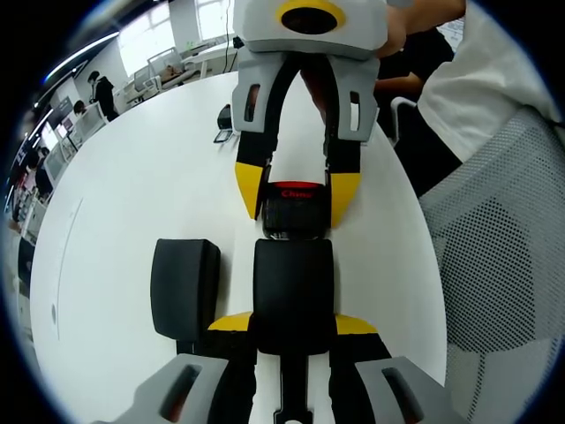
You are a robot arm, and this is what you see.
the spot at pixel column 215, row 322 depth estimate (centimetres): 8.4
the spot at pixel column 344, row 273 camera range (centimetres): 13.7
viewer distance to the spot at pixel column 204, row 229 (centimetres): 15.6
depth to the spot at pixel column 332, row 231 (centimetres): 15.3
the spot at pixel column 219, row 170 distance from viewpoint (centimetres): 18.9
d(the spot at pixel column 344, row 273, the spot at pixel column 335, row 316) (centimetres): 4.8
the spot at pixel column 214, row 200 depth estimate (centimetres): 17.0
